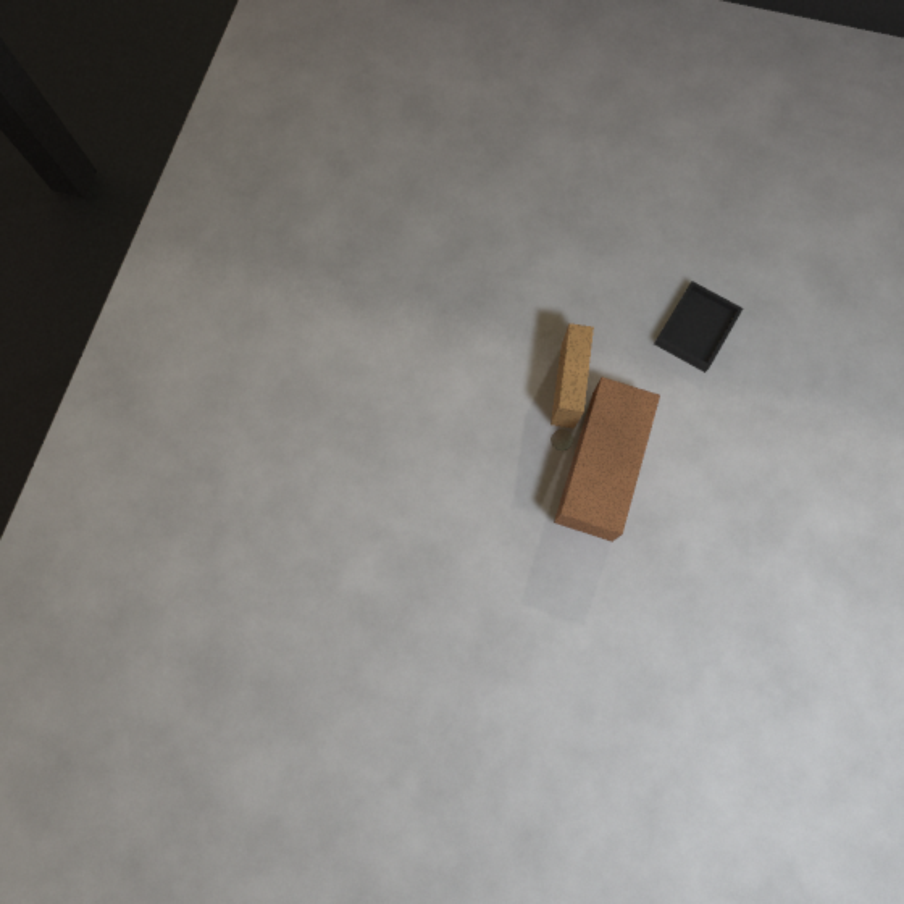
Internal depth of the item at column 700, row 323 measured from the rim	0.8 cm
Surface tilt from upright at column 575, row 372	90 deg
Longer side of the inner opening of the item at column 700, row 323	7.1 cm
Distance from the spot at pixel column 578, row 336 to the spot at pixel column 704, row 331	15.0 cm
